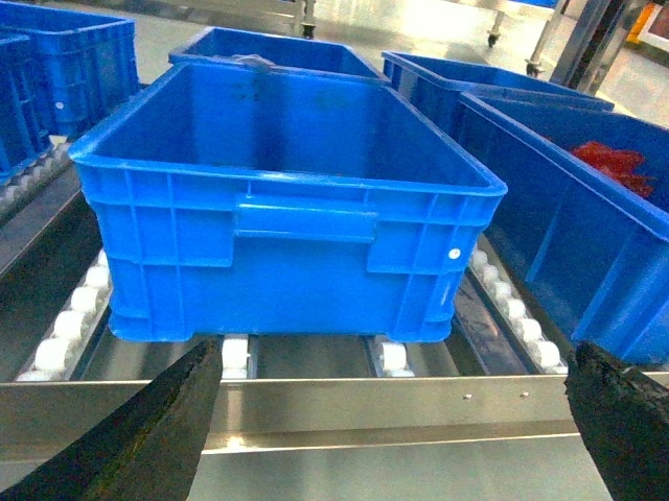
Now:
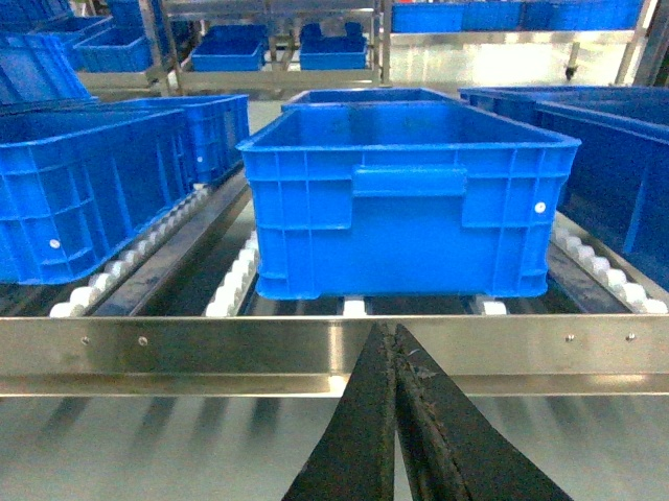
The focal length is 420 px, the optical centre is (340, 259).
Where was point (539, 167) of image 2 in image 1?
[460, 214]
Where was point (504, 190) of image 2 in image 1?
[418, 235]
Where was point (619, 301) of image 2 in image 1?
[516, 339]
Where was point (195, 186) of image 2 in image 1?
[54, 140]
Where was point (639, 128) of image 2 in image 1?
[559, 157]
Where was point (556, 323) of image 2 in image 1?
[455, 384]
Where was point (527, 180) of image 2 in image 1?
[445, 226]
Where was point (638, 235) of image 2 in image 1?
[542, 266]
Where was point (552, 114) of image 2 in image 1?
[475, 112]
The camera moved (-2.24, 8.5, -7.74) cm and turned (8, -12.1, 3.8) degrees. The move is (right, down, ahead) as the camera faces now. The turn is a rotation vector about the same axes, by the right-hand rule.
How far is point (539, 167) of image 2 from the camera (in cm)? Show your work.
Same point in image 1: (460, 214)
Lens distortion: small
Without the rotation = (460, 214) rotated by (-8, 12.1, -3.8) degrees = (561, 260)
Disparity in y = 260 - 167 = 93 px
Pixels from centre = 260 - 259 = 1 px
Depth = (focal length * move down - pixels from centre * move ahead) / disparity = (420 * 8.5 - 1 * (-7.74)) / 93 = (3570 - (-7.74)) / 93 = 3577.74 / 93 = 38.5 cm
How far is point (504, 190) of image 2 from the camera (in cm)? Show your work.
Same point in image 1: (418, 235)
Lens distortion: small
Without the rotation = (418, 235) rotated by (-8, 12.1, -3.8) degrees = (515, 286)
Disparity in y = 286 - 190 = 96 px
Pixels from centre = 286 - 259 = 27 px
Depth = (focal length * move down - pixels from centre * move ahead) / disparity = (420 * 8.5 - 27 * (-7.74)) / 96 = (3570 - (-208.98)) / 96 = 3778.98 / 96 = 39.4 cm
